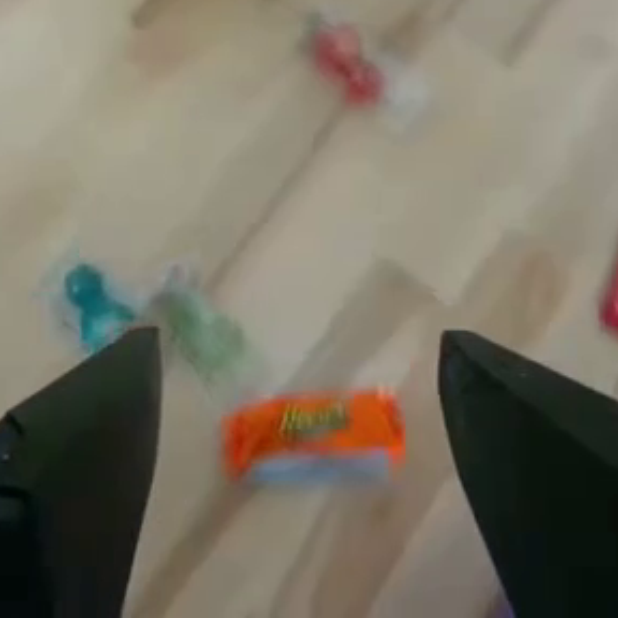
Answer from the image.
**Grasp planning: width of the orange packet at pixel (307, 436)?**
Approx. 3.7 centimeters

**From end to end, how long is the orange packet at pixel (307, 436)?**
Approx. 7.8 centimeters

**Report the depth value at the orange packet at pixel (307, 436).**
Approx. 30.2 centimeters

